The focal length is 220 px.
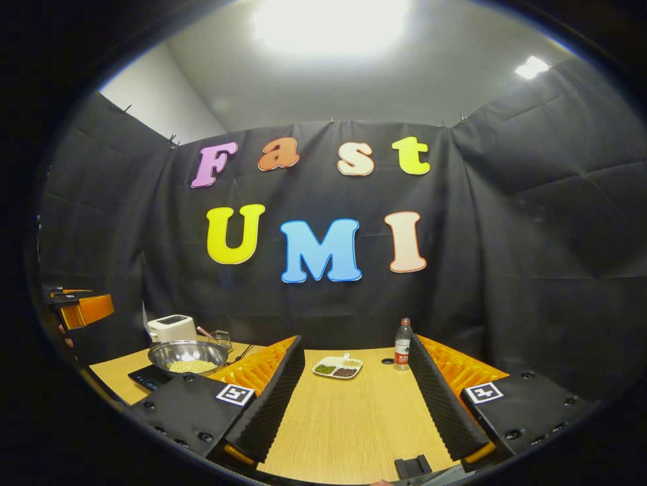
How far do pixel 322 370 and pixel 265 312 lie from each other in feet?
1.388

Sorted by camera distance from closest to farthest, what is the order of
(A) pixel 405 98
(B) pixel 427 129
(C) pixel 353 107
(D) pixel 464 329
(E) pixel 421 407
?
(E) pixel 421 407 → (D) pixel 464 329 → (B) pixel 427 129 → (A) pixel 405 98 → (C) pixel 353 107

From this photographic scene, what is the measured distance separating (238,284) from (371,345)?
696mm

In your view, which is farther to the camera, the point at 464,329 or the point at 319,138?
the point at 319,138

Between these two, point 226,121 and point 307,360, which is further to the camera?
point 226,121

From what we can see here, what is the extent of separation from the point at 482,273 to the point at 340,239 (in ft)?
2.152

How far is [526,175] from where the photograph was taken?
48.1 centimetres

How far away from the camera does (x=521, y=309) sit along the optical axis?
0.469 meters

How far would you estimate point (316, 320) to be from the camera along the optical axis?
0.914 m

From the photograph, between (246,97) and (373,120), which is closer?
(373,120)

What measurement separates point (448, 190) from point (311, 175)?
69.4 cm

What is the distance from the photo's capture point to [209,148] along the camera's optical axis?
3.688 ft

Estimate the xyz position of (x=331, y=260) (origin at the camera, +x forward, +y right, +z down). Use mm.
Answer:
(950, 36, 86)

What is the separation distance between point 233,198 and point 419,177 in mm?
965

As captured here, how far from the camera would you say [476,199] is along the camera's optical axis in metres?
0.790

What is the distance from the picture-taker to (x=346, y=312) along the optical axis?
2.966ft

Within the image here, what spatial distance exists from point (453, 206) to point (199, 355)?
1.253 meters

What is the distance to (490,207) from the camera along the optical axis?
696mm

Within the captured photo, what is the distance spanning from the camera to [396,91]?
1701mm

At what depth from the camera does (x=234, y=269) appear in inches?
38.80

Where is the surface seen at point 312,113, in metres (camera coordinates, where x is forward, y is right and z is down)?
(2.166, -0.201, -1.758)

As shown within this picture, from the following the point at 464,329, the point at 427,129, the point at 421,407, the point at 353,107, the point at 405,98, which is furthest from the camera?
the point at 353,107

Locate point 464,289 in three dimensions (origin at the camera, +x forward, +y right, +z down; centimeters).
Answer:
(77.0, 60.3, 22.8)
